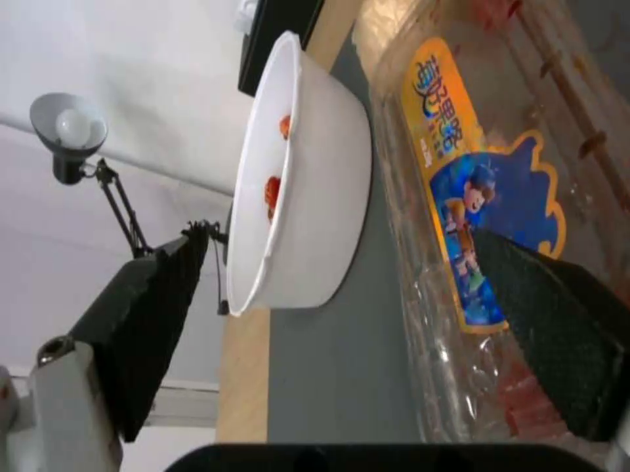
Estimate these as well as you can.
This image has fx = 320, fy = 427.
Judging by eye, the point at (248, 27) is 60.9 cm from the camera.
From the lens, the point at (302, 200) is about 25.8 cm away.
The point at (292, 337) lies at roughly 43.4 cm from the camera.
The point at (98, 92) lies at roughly 78.2 cm from the camera.
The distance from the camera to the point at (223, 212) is 104.1 cm.
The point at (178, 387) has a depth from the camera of 100.3 cm.
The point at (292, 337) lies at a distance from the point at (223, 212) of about 68.3 cm.
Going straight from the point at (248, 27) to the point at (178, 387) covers 82.7 cm.
